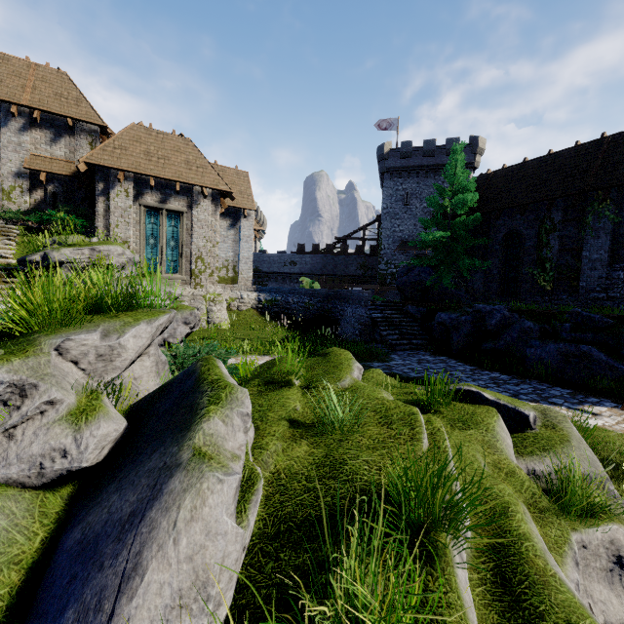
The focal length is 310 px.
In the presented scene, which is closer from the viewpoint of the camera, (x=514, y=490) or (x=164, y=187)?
(x=514, y=490)

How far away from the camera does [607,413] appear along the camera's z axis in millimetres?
7004

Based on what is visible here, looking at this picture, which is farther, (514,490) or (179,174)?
(179,174)

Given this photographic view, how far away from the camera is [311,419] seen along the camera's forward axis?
175 inches

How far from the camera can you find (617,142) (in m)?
15.4

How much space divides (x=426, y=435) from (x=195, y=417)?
2765mm

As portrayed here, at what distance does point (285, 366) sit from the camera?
6.10 meters

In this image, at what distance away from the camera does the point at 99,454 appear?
320 cm

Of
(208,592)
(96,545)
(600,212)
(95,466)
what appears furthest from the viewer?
(600,212)

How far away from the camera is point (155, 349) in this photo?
5055 millimetres

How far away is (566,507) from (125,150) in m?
20.4

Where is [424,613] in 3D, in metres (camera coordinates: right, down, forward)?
(0.76, 2.04, 2.11)

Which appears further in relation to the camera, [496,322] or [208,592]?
[496,322]

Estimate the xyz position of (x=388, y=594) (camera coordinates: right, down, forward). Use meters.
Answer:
(0.52, 1.93, 2.13)

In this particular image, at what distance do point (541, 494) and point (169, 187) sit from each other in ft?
61.9

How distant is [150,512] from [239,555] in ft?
2.25

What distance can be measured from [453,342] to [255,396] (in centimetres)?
1092

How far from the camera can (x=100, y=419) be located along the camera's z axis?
327cm

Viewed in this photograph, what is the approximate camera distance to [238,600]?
2.45m

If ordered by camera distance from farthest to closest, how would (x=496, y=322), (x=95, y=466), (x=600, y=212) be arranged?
(x=600, y=212) > (x=496, y=322) > (x=95, y=466)

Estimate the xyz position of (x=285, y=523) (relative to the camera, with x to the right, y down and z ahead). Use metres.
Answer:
(-0.25, 1.99, 2.94)

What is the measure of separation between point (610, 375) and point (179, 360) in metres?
11.3

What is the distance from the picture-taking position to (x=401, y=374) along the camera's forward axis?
376 inches
